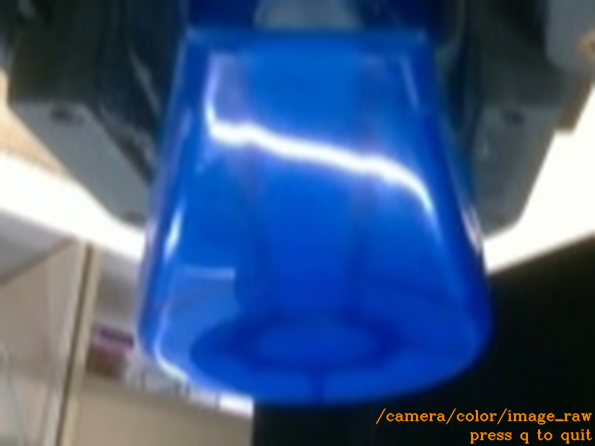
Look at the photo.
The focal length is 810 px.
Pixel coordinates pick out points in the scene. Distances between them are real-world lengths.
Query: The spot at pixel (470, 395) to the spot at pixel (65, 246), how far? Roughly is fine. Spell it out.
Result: Three feet
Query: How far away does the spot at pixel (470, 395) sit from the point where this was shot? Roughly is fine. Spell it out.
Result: Five feet
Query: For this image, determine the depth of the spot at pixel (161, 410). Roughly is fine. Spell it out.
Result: Six feet
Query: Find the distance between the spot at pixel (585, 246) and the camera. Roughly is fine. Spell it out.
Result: Five feet
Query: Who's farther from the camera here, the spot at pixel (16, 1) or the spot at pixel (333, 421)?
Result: The spot at pixel (333, 421)
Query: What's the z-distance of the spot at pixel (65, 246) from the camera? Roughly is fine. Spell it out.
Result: Six feet
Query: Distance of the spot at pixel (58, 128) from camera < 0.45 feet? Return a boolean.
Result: True
